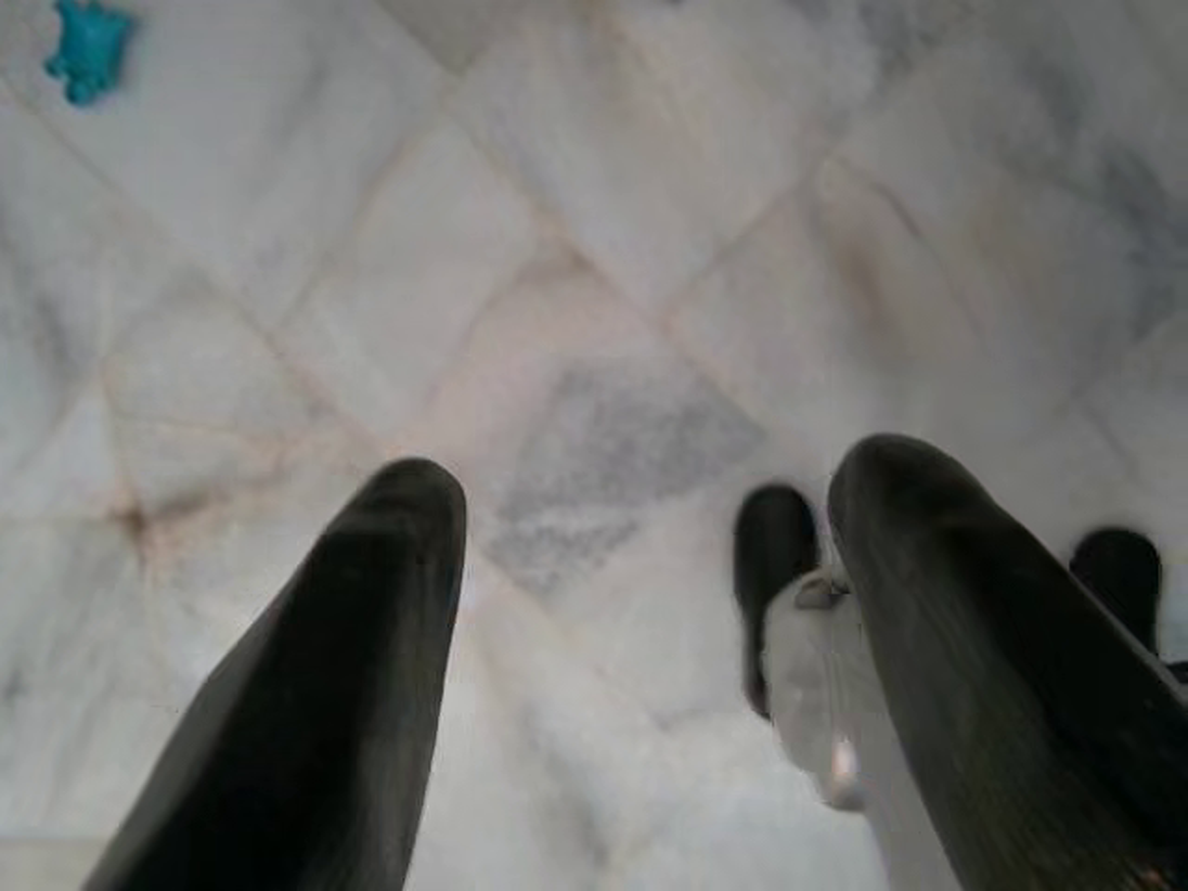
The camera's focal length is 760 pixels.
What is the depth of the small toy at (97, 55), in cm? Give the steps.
Actual span ≈ 5.6 cm
Opposite edges: (57, 48), (121, 60)
Span in the image = √((121 - 57)² + (60 - 48)²) = 65 px
Distance from the camera = focal length · actual span / span in the image = 760 · 5.6 / 65 = 65.5 cm
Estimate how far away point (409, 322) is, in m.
0.664
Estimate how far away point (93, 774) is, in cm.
73.0
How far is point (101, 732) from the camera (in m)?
0.726
